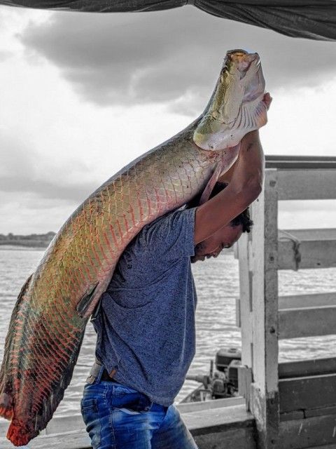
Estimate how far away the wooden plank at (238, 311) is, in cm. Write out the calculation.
Edge pixels: (238, 298), (238, 327)
Actual size ≈ 18.0 cm
Apparent size = 327 − 298 = 29 px
Focal length ≈ 600 px
Depth = focal length × actual size / apparent size = 600 × 18.0 / 29 = 372.4 cm
